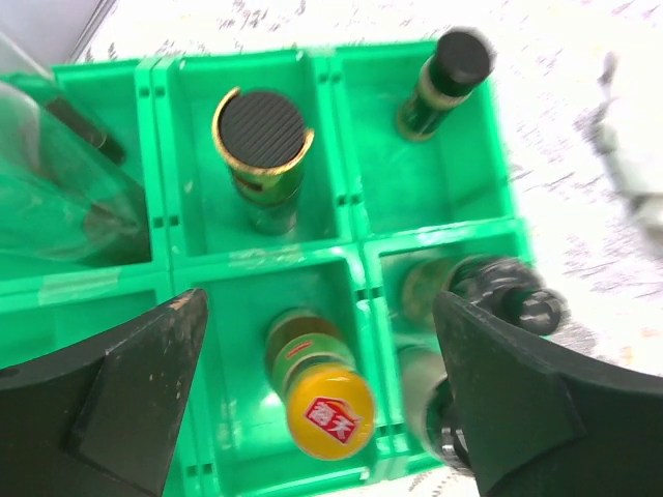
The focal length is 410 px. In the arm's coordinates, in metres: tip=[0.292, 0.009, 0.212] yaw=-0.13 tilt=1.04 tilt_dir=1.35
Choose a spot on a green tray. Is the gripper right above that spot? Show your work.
Green tray: at (390, 202)
Spot straight below the gripper: (290, 309)
Error right in the image ~ 0.087 m
Error up in the image ~ 0.094 m
Image right, in the arm's axes = (cos(yaw), sin(yaw)) = (cos(-0.13), sin(-0.13)) = (0.992, -0.130)
Image up, in the arm's axes = (-sin(yaw), cos(yaw)) = (0.130, 0.992)
Move = error right * image right + error up * image up = 0.087 * (0.992, -0.130) + 0.094 * (0.130, 0.992) = (0.099, 0.082) m
New position = tip + move = (0.292, 0.009) + (0.099, 0.082) = (0.391, 0.091) m
Distance to move = sqrt(0.099**2 + 0.082**2) = 0.129 m
Lined up (within 0.02 m)? 0.129 >= 0.02, so no
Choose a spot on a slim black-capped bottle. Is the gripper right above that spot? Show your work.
Slim black-capped bottle: at (459, 66)
Spot straight below the gripper: (290, 309)
Error right in the image ~ 0.103 m
Error up in the image ~ 0.157 m
Image right, in the arm's axes = (cos(yaw), sin(yaw)) = (cos(-0.13), sin(-0.13)) = (0.992, -0.130)
Image up, in the arm's axes = (-sin(yaw), cos(yaw)) = (0.130, 0.992)
Move = error right * image right + error up * image up = 0.103 * (0.992, -0.130) + 0.157 * (0.130, 0.992) = (0.123, 0.142) m
New position = tip + move = (0.292, 0.009) + (0.123, 0.142) = (0.415, 0.151) m
Distance to move = sqrt(0.123**2 + 0.142**2) = 0.188 m
Lined up (within 0.02 m)? 0.188 >= 0.02, so no
